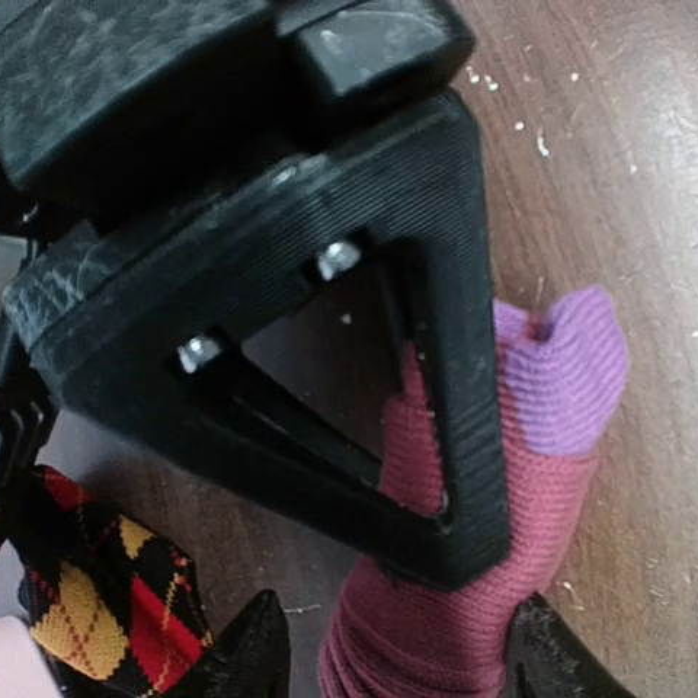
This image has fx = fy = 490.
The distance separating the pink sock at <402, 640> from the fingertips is 0.5 cm.
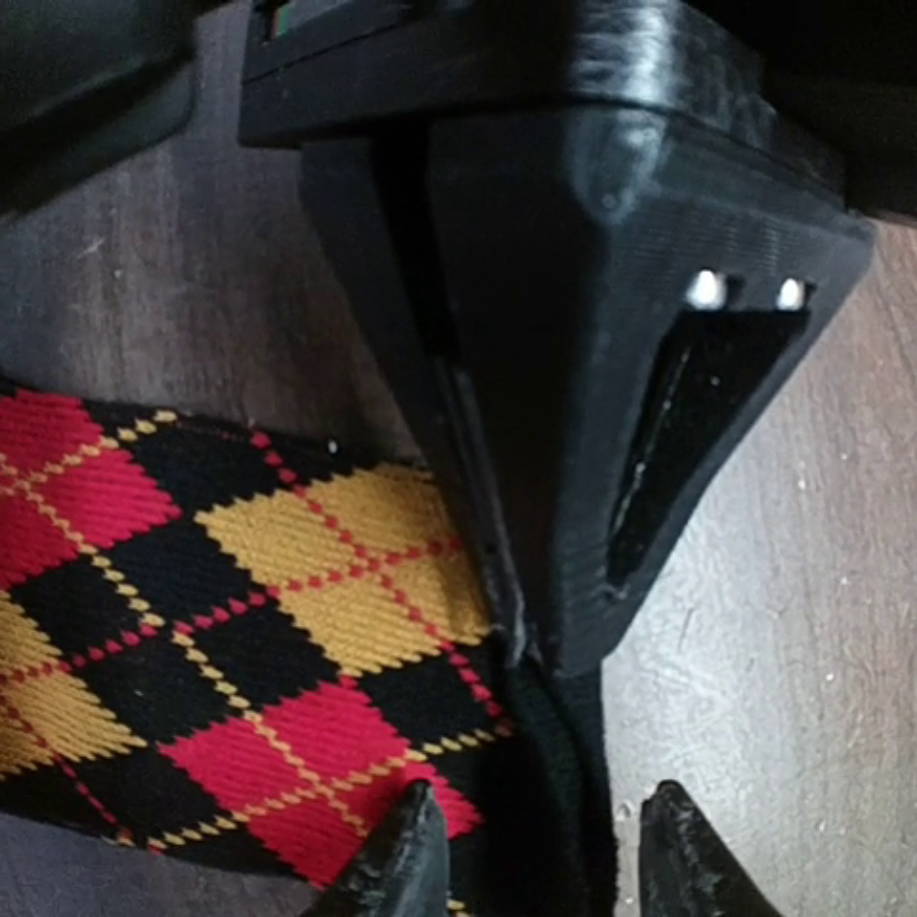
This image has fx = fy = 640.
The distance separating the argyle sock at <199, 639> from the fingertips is 6.1 cm.
